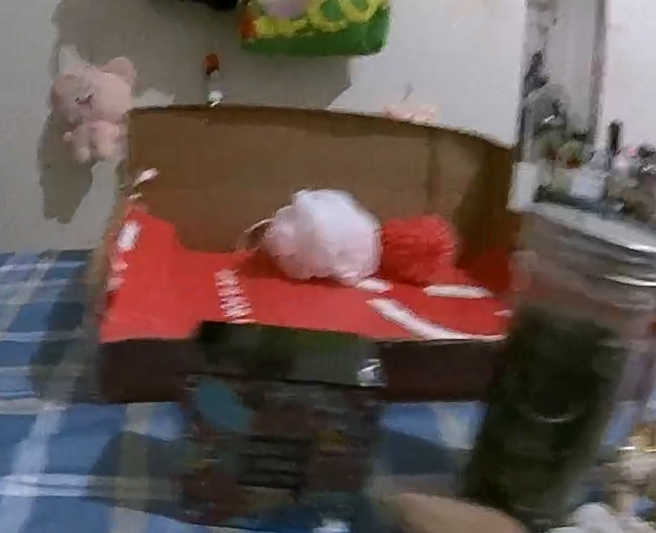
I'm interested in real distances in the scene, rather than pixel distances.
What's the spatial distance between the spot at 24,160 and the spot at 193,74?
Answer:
0.47m
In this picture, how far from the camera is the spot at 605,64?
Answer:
1.44m
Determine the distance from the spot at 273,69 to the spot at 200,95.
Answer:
0.19m
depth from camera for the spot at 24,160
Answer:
1.20m
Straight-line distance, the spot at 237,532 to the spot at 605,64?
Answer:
1.72m
